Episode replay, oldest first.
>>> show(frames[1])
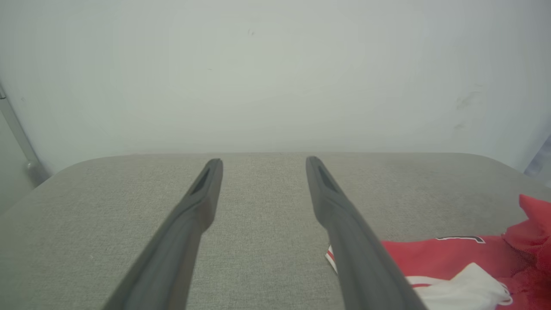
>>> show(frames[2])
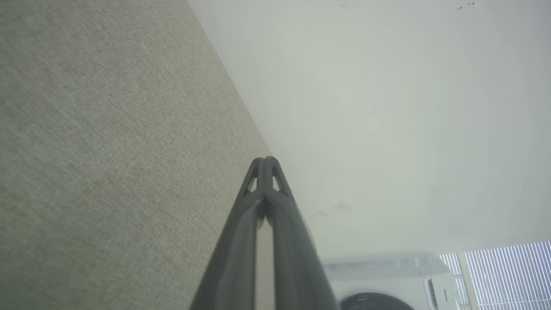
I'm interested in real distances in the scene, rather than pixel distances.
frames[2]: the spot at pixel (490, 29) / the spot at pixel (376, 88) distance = 0.288 m.
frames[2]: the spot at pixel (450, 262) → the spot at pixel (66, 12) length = 1.526 m.
